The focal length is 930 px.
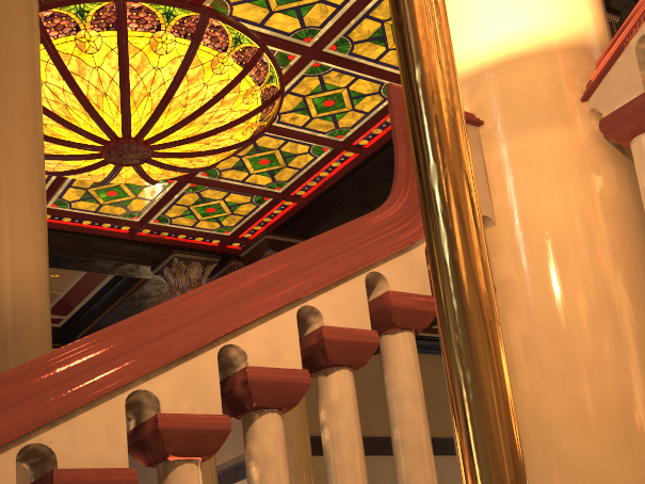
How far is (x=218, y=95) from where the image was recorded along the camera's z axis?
8.43 meters

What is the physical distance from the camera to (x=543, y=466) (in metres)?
1.43

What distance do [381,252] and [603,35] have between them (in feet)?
2.16

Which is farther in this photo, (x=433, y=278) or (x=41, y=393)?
(x=41, y=393)

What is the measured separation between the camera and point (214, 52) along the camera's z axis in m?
8.10

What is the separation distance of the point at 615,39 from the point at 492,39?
0.21 metres

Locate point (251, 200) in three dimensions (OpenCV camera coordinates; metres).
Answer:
(-0.85, -0.47, 11.25)

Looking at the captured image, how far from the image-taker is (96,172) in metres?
9.13

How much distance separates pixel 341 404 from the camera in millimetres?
1291

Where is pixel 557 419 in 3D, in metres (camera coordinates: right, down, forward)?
(0.38, 0.28, 1.44)

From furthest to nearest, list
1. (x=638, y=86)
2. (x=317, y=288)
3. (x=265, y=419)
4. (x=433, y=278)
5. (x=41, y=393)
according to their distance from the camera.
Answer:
(x=638, y=86) → (x=317, y=288) → (x=265, y=419) → (x=41, y=393) → (x=433, y=278)

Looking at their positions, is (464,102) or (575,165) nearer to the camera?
(575,165)

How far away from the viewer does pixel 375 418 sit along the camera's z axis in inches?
646

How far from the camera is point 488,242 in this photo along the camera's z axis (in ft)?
5.27

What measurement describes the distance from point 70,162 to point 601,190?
7.89 meters

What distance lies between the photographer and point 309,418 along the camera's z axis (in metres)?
15.6

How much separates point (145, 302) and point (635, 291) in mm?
11947

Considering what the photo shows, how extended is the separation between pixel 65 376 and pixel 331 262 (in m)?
0.44

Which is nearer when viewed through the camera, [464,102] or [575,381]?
[575,381]

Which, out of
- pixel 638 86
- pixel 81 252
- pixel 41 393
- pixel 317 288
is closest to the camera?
pixel 41 393

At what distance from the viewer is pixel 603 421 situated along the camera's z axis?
1.41m

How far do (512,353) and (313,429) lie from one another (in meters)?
14.4

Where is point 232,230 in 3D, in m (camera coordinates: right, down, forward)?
(-1.14, -0.13, 11.95)
